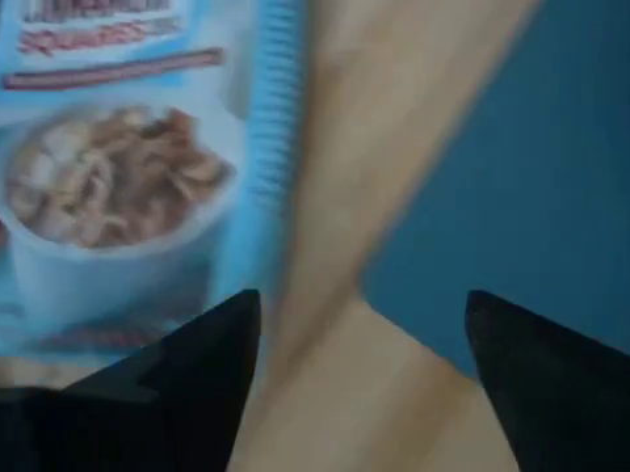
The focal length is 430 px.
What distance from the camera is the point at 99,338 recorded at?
0.216 metres

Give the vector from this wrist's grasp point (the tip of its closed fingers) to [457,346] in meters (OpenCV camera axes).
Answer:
(0.052, 0.031, 0.085)

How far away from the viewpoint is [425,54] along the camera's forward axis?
0.771 feet

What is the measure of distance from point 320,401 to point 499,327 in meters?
0.148

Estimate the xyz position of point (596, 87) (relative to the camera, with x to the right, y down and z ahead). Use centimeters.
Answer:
(13.2, -7.0, 19.2)

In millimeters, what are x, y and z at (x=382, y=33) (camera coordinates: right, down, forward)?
(40, -120, 250)

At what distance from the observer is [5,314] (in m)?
0.242

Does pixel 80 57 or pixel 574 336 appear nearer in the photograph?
pixel 574 336

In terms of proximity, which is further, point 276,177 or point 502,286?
point 276,177

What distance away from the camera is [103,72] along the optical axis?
0.879ft

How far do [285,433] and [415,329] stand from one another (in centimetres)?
8.8

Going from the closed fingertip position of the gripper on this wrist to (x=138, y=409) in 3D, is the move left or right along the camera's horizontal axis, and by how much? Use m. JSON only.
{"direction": "left", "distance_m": 0.037}

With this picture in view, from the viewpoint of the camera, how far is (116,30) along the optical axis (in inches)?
10.66

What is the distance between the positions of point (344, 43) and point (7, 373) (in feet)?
1.101

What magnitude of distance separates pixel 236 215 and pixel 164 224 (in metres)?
0.042

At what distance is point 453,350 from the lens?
194mm

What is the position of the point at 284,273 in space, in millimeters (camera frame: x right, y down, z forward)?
(-17, 21, 241)

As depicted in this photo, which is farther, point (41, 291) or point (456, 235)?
point (41, 291)

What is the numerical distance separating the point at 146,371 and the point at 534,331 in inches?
2.72

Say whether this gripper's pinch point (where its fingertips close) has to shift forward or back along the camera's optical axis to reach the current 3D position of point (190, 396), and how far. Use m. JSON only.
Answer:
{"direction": "back", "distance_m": 0.042}

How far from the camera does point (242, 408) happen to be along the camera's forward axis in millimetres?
92

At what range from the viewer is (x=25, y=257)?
251 millimetres

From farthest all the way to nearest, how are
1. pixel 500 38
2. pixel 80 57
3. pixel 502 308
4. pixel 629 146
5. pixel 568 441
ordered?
pixel 80 57 > pixel 500 38 > pixel 629 146 > pixel 502 308 > pixel 568 441

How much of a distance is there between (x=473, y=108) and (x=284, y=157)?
0.332ft

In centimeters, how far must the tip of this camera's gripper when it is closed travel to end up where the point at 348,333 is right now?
11.4

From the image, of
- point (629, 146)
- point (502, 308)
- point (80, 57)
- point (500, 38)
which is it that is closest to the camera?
point (502, 308)

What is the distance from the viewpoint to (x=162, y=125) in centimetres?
24.9
